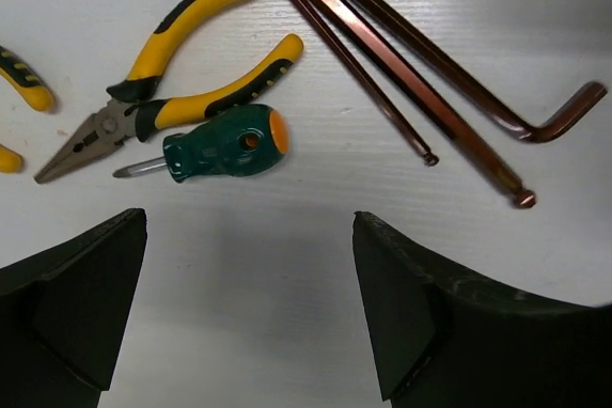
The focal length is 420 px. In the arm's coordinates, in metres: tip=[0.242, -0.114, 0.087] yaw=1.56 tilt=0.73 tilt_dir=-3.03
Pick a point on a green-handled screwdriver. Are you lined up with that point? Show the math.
Green-handled screwdriver: at (245, 139)
Going straight down, the gripper lands at: (269, 181)
Offset right in the image: about -0.008 m
Offset up in the image: about 0.025 m
Image right, in the arm's axes = (cos(yaw), sin(yaw)) = (cos(1.56), sin(1.56)) = (0.011, 1.000)
Image up, in the arm's axes = (-sin(yaw), cos(yaw)) = (-1.000, 0.011)
Move = offset right * image right + offset up * image up = -0.008 * (0.011, 1.000) + 0.025 * (-1.000, 0.011) = (-0.025, -0.008) m
New position = tip + move = (0.242, -0.114) + (-0.025, -0.008) = (0.217, -0.122) m
Length of the move = sqrt((-0.025)^2 + (-0.008)^2) = 0.026 m
Lined up (within 0.02 m)? 0.026 >= 0.02, so no
